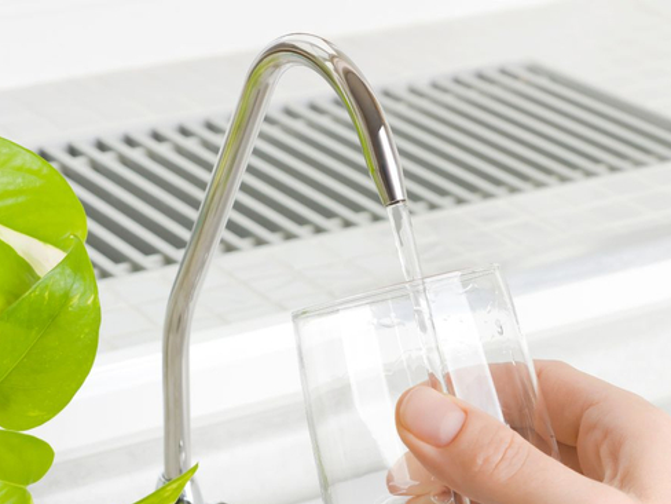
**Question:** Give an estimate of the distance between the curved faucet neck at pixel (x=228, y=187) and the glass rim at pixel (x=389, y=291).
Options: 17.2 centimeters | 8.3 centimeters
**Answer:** 8.3 centimeters

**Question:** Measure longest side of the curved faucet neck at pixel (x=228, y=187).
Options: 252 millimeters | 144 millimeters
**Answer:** 144 millimeters

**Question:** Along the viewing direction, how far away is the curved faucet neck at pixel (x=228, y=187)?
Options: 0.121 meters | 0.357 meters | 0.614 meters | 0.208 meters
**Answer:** 0.614 meters

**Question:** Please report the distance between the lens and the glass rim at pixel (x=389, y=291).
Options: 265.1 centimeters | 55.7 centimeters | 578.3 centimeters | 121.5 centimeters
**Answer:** 55.7 centimeters

